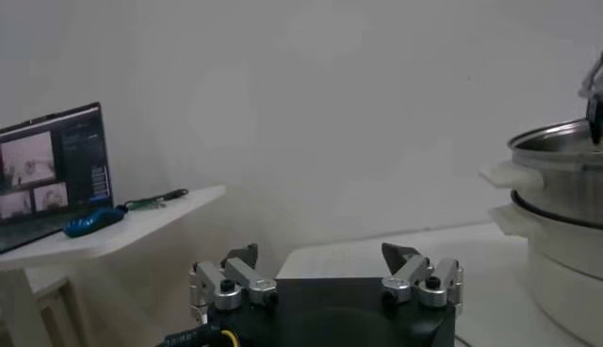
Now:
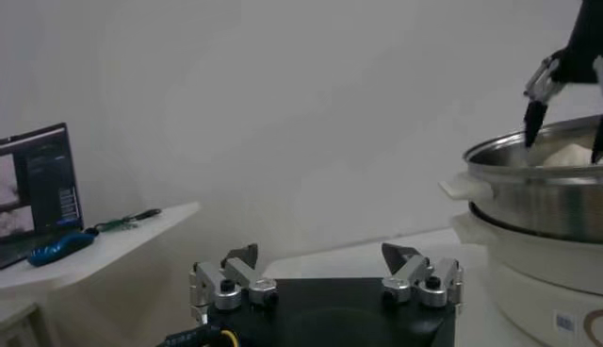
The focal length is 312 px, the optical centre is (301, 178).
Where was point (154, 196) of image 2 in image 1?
[180, 178]
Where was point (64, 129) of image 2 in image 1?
[98, 108]
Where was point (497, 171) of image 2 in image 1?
[547, 157]
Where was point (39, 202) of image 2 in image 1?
[72, 179]
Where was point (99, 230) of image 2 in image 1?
[128, 208]
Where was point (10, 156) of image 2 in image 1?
[48, 133]
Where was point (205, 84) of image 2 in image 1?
[235, 67]
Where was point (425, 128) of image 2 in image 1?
[460, 118]
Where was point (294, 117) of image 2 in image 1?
[323, 103]
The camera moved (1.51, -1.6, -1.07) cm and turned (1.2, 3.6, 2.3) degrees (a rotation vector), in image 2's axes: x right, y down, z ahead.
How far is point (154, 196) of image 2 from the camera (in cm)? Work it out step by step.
Match in image 1: (180, 178)
Lens distortion: small
Without the rotation = (180, 178) rotated by (-1.2, -3.6, -2.3) degrees = (157, 190)
Parallax in y = 190 - 196 = -6 px, too small to triangulate
Depth: about 87.3 cm
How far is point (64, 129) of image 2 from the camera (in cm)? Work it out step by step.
Match in image 1: (98, 108)
Lens distortion: small
Without the rotation = (98, 108) rotated by (-1.2, -3.6, -2.3) degrees = (67, 121)
Parallax in y = 121 - 129 = -8 px, too small to triangulate
Depth: about 71.4 cm
